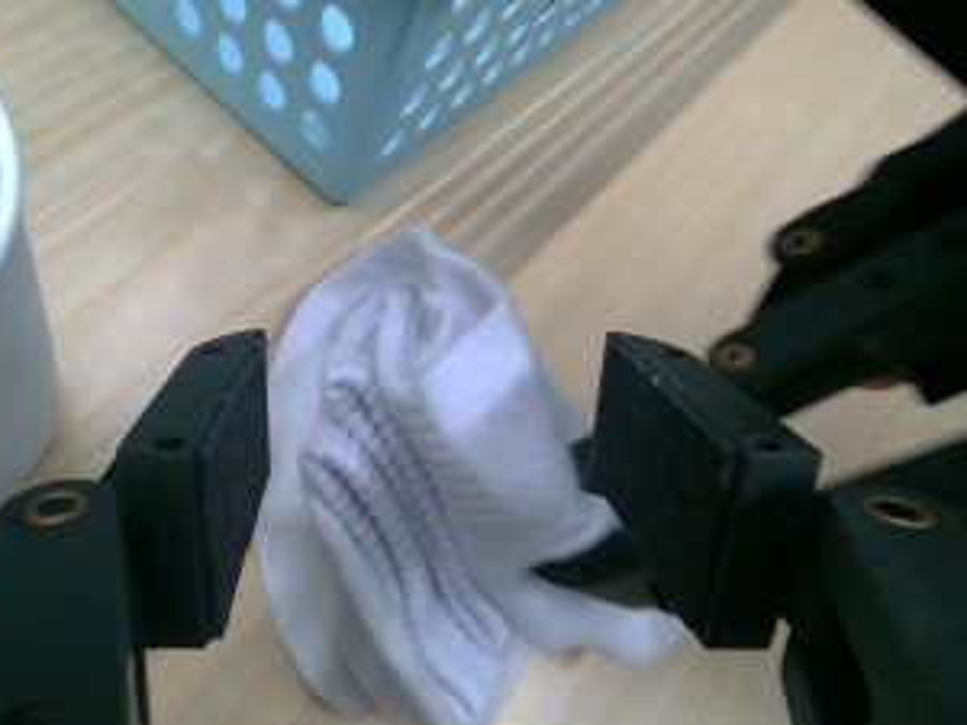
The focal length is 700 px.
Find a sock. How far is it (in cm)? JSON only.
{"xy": [430, 484], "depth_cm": 12.7}
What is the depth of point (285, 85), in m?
0.17
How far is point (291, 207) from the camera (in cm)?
19.2
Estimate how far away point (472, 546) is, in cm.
13.1
